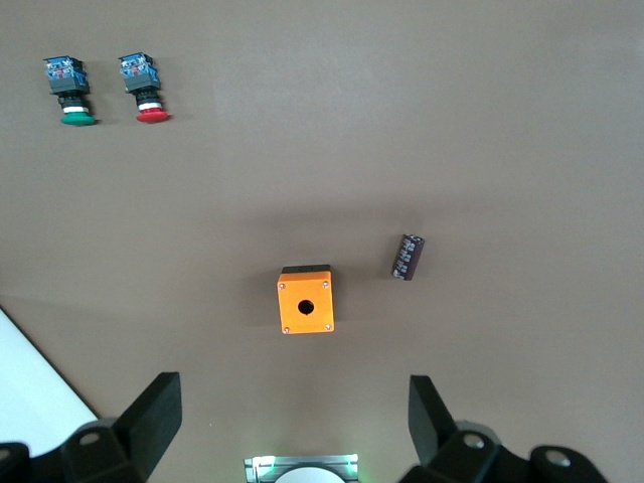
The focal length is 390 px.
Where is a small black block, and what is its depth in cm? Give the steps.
Pixel: (408, 259)
Edge pixels: (400, 279), (415, 234)
Size in the image = sqrt((415 - 400)^2 + (279 - 234)^2) = 47 px
True size: about 6.7 cm
Depth = focal length * true size / size in the image = 390 * 6.7 / 47 = 55.6 cm
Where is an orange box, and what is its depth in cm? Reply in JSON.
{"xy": [305, 302], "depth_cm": 54.0}
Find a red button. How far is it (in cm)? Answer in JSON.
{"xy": [152, 89], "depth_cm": 49.7}
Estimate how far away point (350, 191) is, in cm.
54.9
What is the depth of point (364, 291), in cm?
59.1
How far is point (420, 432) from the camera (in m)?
0.133
